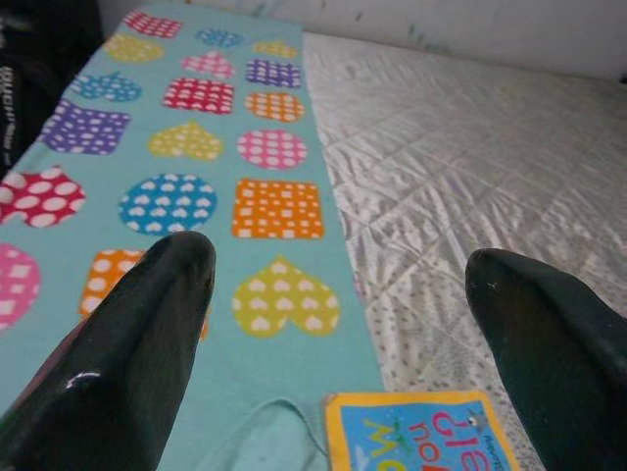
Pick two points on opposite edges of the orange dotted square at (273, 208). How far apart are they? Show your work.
Actual size ≈ 13.2 cm
Edge pixels: (234, 208), (321, 209)
Apparent size = √((321 - 234)² + (209 - 208)²) = 87 px
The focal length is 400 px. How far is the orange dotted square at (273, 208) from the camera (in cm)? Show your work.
Depth = focal length · actual size / apparent size = 400 · 13.2 / 87 = 60.7 cm
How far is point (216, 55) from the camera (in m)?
0.96
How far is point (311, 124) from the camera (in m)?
0.82
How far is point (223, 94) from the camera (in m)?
0.83
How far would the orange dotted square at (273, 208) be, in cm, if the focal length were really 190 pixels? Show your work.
Depth = focal length · actual size / apparent size = 190 · 13.2 / 87 = 28.8 cm
